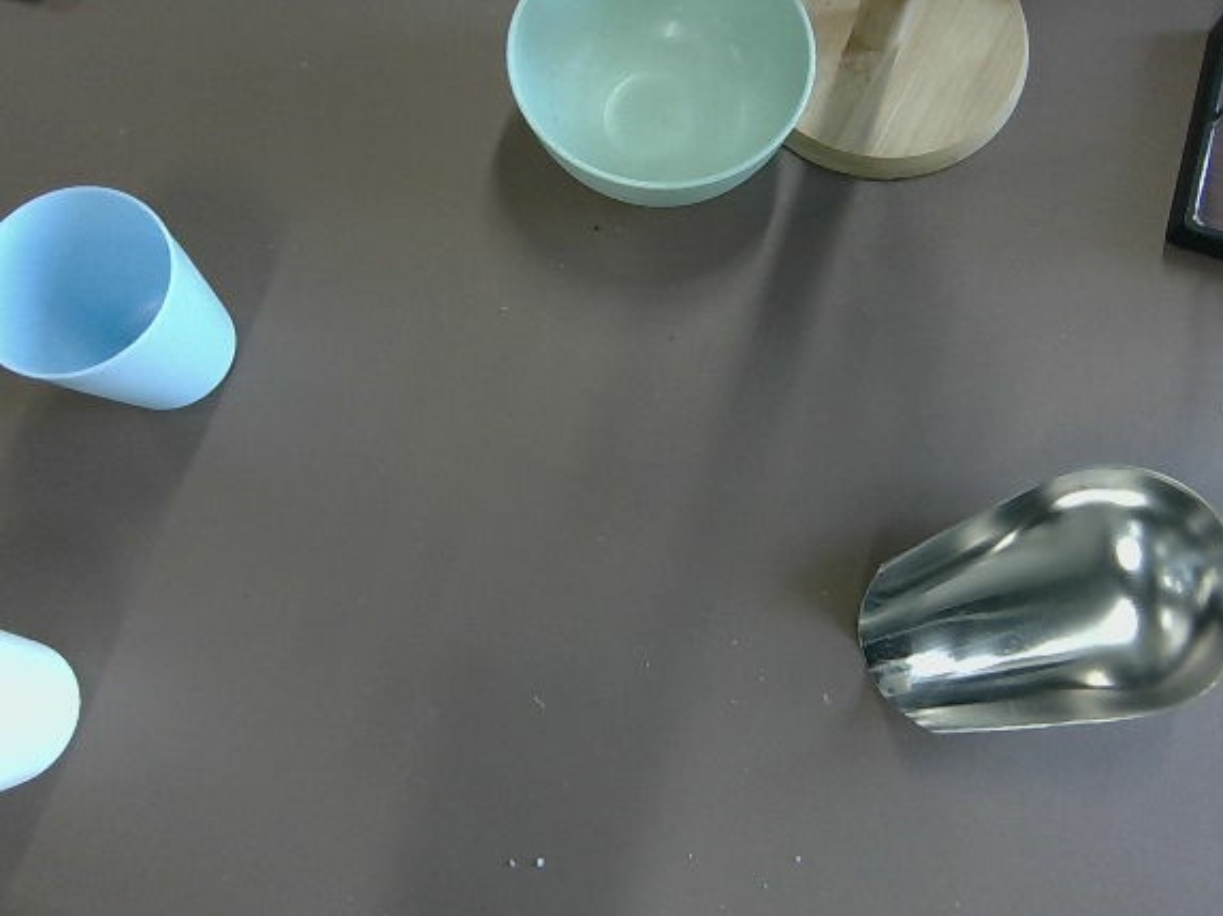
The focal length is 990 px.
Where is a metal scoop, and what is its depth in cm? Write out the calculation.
Position in the image: (1089, 601)
Edges: (1103, 469), (1125, 716)
Size in the image = sqrt((1125 - 1103)^2 + (716 - 469)^2) = 248 px
True size ≈ 9.7 cm
Depth = focal length * true size / size in the image = 990 * 9.7 / 248 = 38.7 cm
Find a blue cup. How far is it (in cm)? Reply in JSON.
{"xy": [112, 314], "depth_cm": 43.5}
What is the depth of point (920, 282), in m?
0.47
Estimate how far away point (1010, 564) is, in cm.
40.0
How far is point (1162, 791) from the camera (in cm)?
40.6
